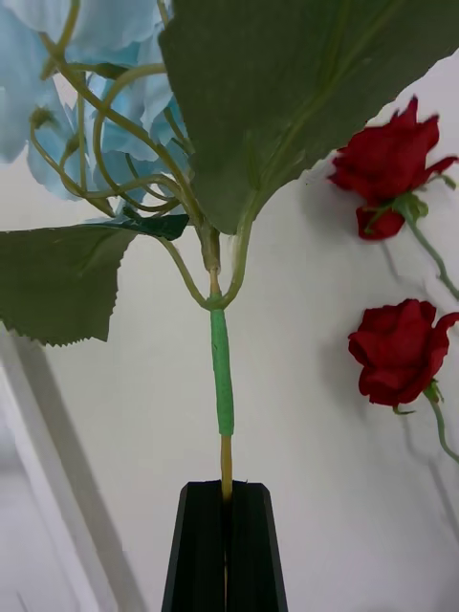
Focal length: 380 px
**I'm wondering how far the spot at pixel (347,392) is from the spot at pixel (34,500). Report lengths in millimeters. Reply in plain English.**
Measured point to point, the spot at pixel (34,500) and the spot at pixel (347,392) are 279 millimeters apart.

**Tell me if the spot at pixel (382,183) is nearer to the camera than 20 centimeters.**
No.

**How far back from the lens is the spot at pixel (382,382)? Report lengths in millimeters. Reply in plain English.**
The spot at pixel (382,382) is at a depth of 279 millimeters.

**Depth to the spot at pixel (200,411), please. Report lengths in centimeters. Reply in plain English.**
The camera is separated from the spot at pixel (200,411) by 32.3 centimeters.

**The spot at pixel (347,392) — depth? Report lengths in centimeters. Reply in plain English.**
From the viewpoint of this photo, the spot at pixel (347,392) is 33.1 centimeters away.

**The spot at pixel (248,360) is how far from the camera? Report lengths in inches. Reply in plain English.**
The spot at pixel (248,360) is at a depth of 12.8 inches.

